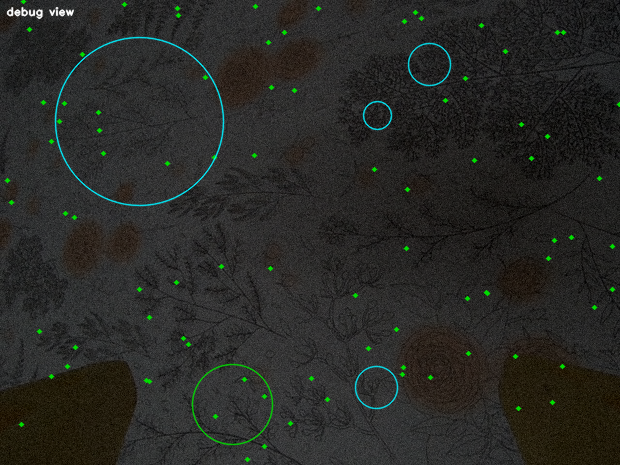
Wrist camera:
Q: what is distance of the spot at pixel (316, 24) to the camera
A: 25 cm.
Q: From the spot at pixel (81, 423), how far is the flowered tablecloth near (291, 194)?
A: 17 cm.
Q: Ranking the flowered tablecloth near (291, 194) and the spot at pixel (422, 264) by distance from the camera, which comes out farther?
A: The flowered tablecloth near (291, 194).
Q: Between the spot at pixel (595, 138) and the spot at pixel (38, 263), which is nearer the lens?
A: The spot at pixel (595, 138).
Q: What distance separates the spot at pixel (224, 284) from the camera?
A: 23 cm.
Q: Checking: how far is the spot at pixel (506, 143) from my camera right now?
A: 19 cm.
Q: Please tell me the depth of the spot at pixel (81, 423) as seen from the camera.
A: 7 cm.
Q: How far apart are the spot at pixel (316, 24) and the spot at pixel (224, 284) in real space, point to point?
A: 18 cm.
